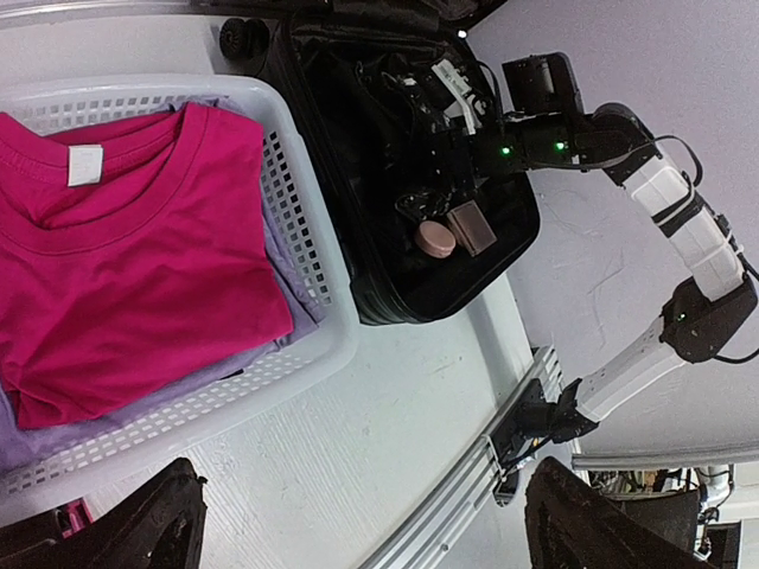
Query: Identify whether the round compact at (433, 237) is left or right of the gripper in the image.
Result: right
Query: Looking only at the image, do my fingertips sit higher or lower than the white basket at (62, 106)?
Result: lower
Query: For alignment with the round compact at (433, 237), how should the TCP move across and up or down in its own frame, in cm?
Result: 8.1 centimetres right, 8.0 centimetres down
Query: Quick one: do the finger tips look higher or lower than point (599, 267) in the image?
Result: lower
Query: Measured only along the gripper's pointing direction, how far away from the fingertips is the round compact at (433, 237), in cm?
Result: 41.1 centimetres
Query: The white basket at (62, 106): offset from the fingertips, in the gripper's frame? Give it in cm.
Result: 21.8 centimetres left, 10.7 centimetres up, 18.4 centimetres forward
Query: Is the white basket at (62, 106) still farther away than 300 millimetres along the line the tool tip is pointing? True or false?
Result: false
